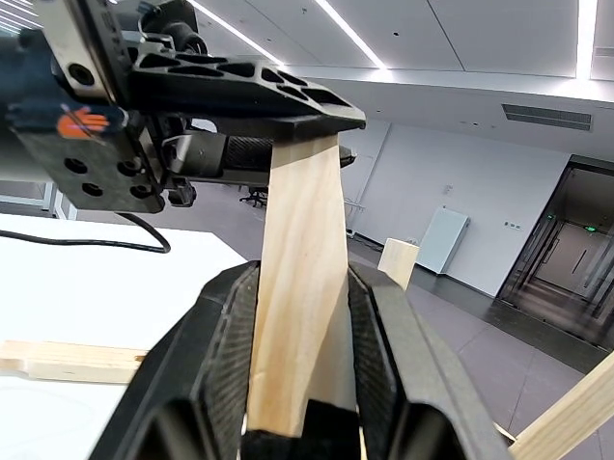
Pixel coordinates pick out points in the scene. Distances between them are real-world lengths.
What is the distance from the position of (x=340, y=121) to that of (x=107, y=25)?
0.077 metres

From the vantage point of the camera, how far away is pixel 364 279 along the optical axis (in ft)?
0.263

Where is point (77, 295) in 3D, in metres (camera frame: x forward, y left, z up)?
(0.398, 0.315, -0.091)

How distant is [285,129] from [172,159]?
0.055m

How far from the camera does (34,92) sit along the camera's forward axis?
0.093 meters

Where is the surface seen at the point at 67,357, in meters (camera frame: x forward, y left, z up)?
(0.290, 0.244, -0.130)

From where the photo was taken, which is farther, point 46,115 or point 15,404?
point 15,404

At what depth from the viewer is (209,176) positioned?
13.4 centimetres

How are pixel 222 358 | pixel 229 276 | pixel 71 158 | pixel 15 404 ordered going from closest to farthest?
pixel 222 358 → pixel 229 276 → pixel 71 158 → pixel 15 404

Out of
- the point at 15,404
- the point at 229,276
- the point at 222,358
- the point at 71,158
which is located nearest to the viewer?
the point at 222,358

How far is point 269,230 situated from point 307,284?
2.2 centimetres

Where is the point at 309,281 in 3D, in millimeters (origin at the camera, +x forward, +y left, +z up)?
(89, -1, -16)

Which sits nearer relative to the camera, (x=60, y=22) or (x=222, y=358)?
(x=222, y=358)

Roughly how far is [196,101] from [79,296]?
0.425 meters

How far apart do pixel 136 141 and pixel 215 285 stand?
6.2 cm

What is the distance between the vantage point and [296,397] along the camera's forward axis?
75 mm

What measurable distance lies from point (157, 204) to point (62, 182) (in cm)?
3.2

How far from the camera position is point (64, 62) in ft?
0.285

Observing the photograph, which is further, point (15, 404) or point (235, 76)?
point (15, 404)

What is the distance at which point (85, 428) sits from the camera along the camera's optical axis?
23.5 cm

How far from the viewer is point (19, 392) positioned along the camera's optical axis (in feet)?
0.791

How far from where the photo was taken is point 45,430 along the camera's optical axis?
22.1 centimetres

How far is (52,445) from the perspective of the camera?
0.214 m
